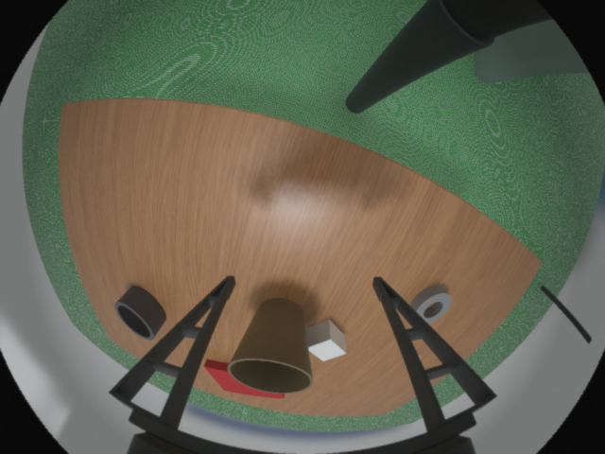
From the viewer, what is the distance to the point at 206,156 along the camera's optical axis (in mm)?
180

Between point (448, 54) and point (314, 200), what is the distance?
27.1 cm

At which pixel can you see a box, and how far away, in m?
(231, 384), 0.335 m

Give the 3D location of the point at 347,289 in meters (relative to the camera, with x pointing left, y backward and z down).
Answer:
(-0.055, -0.234, 0.076)

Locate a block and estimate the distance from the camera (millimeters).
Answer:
[325, 340], 225 millimeters

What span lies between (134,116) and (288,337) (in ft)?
1.010

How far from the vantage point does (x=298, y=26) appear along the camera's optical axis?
565 mm

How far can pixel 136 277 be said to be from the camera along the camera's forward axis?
0.830 feet

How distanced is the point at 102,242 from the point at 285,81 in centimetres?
81.6

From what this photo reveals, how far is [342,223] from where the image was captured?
0.202 m

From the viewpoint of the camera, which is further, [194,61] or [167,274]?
[194,61]

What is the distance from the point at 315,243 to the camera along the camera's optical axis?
21.1 cm

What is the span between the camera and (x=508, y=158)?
0.701 meters

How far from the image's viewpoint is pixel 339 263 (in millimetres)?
220

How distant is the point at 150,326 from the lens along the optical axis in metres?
0.234

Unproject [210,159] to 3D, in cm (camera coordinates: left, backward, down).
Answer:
(9.2, -18.1, -6.8)

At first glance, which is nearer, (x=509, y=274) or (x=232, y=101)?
(x=509, y=274)

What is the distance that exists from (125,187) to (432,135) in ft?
3.439

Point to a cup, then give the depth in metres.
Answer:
[277, 345], 0.166 metres
